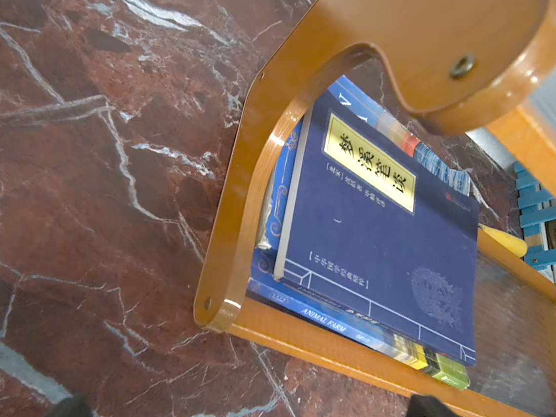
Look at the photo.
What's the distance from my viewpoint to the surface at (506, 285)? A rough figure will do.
17 inches.
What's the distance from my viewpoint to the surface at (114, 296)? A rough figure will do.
6 inches.
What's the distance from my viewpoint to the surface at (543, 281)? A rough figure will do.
19 inches.
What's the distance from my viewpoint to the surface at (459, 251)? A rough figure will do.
11 inches.
